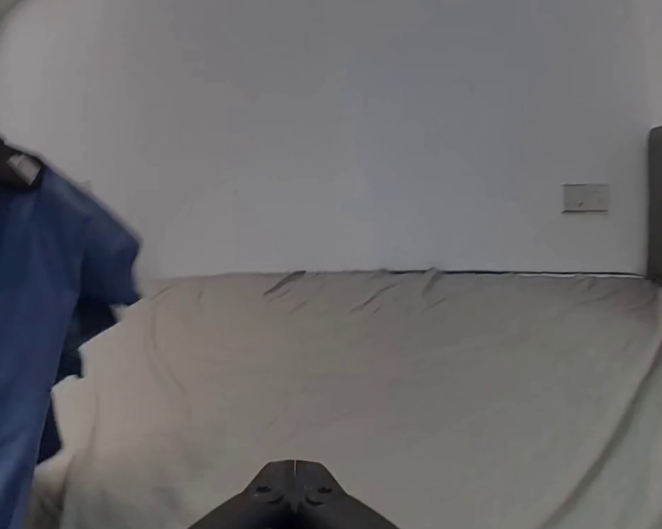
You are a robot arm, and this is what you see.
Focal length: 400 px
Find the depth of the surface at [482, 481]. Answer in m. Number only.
0.40
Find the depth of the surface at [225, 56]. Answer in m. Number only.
1.42
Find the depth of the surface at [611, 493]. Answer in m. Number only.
0.33
